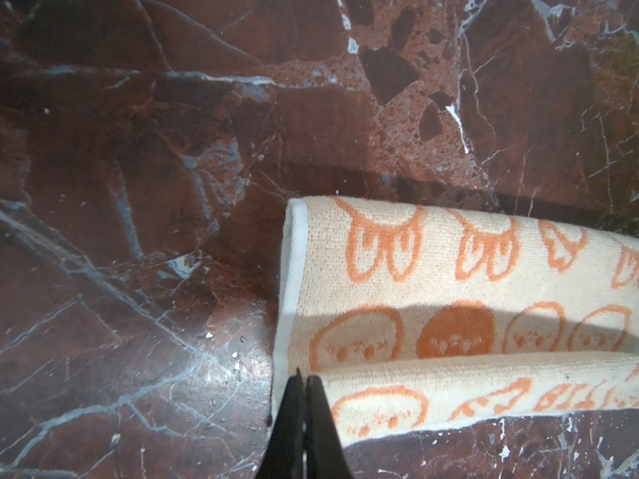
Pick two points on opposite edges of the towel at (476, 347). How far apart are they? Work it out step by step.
True span ≈ 10.1 cm
Edges: (475, 421), (480, 212)
Span in pixels = √((480 − 475)² + (421 − 212)²) = 209 px
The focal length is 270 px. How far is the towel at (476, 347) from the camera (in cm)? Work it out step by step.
Depth = focal length × true span / span in pixels = 270 × 10.1 / 209 = 13.0 cm
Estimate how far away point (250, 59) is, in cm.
11.3
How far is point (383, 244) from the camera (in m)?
0.114
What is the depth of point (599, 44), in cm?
16.3
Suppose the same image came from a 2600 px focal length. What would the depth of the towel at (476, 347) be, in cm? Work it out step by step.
Depth = focal length × true span / span in pixels = 2600 × 10.1 / 209 = 125.6 cm
